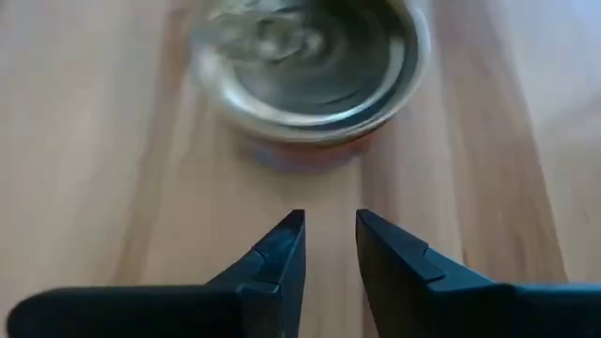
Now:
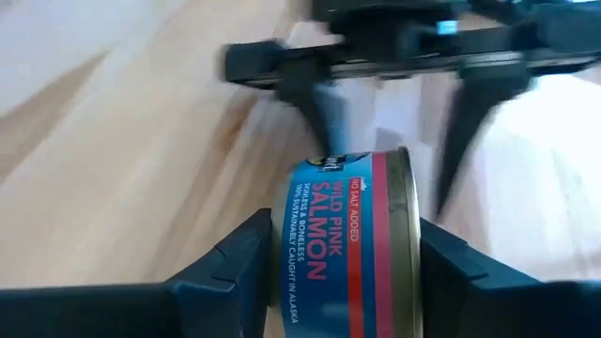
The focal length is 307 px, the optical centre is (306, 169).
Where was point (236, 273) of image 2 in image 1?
on the gripper
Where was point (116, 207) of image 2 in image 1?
[60, 168]
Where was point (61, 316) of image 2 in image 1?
on the gripper
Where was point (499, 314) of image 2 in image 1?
on the gripper
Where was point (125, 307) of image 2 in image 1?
on the gripper
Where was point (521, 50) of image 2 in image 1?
out of view
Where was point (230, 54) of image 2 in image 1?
moved
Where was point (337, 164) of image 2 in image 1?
moved
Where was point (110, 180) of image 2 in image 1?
[43, 142]
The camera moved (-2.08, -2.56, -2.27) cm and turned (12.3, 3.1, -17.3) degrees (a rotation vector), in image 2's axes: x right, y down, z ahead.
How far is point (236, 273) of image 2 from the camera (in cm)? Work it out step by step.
Match in image 1: it moves with the camera, so can't triangulate
Depth ≈ 6.2 cm
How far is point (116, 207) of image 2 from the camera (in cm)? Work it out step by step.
Match in image 1: (60, 168)
Lens distortion: small
With the camera's turn undone = (60, 168) rotated by (-12.3, -3.1, 17.3) degrees = (35, 155)
Disparity in x = 35 - 116 = -81 px
Pixels from centre = 35 - 306 = -271 px
Depth = (focal length × move right - pixels from centre × move ahead) / disparity = (307 × (-2.08) - (-271) × (-2.27)) / (-81) = (-638.56 - 615.17) / (-81) = -1253.73 / (-81) = 15.5 cm
